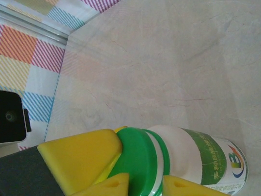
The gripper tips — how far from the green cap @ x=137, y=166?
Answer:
Roughly 1.1 cm.
